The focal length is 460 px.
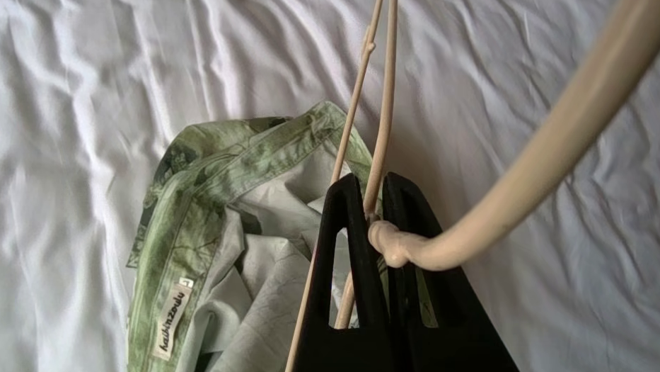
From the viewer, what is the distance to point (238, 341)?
0.284 metres

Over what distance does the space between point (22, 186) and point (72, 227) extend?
0.162 feet

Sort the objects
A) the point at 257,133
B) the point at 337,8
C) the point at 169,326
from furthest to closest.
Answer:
the point at 337,8 > the point at 257,133 > the point at 169,326

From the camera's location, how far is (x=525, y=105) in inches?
18.48

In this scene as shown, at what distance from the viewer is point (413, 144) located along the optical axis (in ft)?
1.455

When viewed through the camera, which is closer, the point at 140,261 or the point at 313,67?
the point at 140,261

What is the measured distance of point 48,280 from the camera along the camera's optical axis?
0.365 m

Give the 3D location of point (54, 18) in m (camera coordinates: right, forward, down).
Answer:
(-0.225, 0.381, -0.136)

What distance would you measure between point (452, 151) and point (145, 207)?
11.25 inches

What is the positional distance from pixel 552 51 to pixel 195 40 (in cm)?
35.8

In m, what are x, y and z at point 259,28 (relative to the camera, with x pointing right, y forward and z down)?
(-0.063, 0.418, -0.140)

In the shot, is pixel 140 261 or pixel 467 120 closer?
pixel 140 261

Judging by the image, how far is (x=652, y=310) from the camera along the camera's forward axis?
0.487 meters

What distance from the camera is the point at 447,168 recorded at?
449 mm

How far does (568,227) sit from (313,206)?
28.3cm

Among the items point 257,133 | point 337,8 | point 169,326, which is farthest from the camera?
point 337,8

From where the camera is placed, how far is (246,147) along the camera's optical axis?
0.379 m

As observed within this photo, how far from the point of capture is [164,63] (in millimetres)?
397

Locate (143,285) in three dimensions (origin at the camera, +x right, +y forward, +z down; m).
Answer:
(-0.140, 0.341, 0.076)

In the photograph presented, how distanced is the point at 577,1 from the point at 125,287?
52.9 cm

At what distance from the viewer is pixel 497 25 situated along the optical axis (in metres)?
0.471

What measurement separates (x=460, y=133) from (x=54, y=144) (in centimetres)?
36.3
